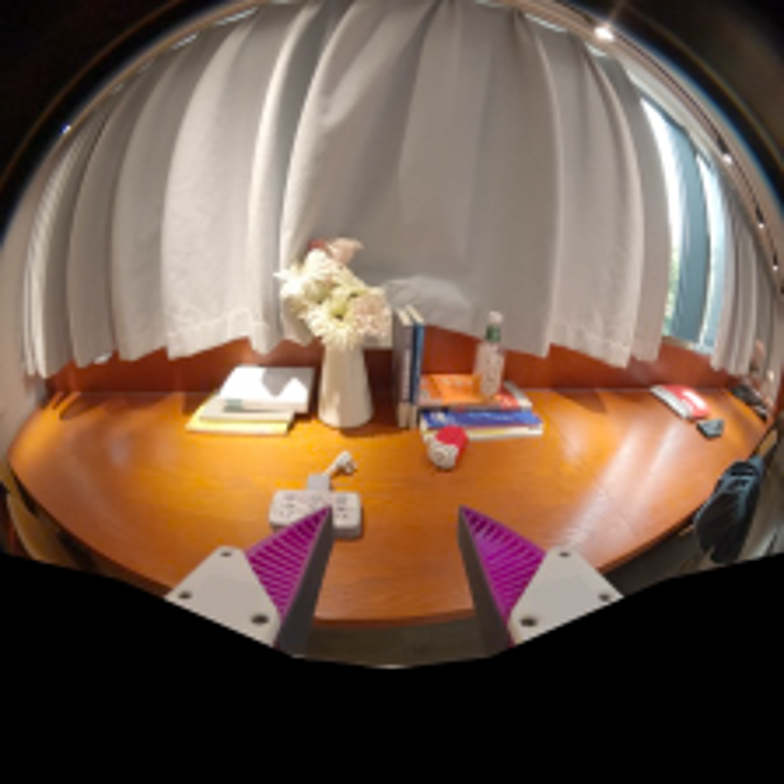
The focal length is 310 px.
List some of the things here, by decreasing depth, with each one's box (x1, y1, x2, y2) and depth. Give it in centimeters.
book: [420, 374, 532, 410]; 74.2 cm
book: [217, 364, 315, 413]; 69.2 cm
book: [420, 410, 542, 434]; 68.1 cm
book: [200, 396, 294, 424]; 67.7 cm
clear plastic bottle: [472, 312, 504, 399]; 67.2 cm
white flower vase: [318, 346, 374, 427]; 65.4 cm
book: [392, 308, 413, 427]; 63.3 cm
book: [186, 402, 290, 434]; 63.1 cm
red and white object: [427, 427, 469, 469]; 54.9 cm
flower bouquet: [276, 238, 392, 427]; 53.4 cm
white power strip: [270, 490, 360, 539]; 43.2 cm

